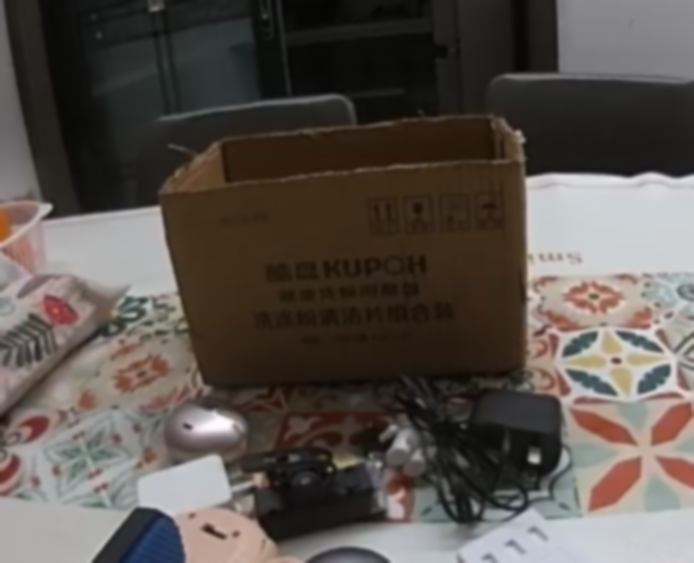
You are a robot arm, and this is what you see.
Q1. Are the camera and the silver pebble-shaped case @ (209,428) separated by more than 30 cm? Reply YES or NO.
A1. YES

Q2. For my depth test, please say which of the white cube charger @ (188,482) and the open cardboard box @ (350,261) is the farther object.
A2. the open cardboard box

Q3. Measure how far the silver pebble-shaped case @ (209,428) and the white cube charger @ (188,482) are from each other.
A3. 4 cm

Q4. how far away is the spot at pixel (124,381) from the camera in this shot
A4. 49 cm

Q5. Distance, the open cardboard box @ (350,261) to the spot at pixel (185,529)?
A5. 19 cm

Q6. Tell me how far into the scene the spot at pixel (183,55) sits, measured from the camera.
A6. 175 cm

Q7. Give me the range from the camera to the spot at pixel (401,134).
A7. 50 cm

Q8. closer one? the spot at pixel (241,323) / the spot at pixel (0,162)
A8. the spot at pixel (241,323)

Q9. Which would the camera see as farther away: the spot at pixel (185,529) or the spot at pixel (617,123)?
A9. the spot at pixel (617,123)

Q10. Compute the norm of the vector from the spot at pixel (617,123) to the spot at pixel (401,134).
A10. 57 cm

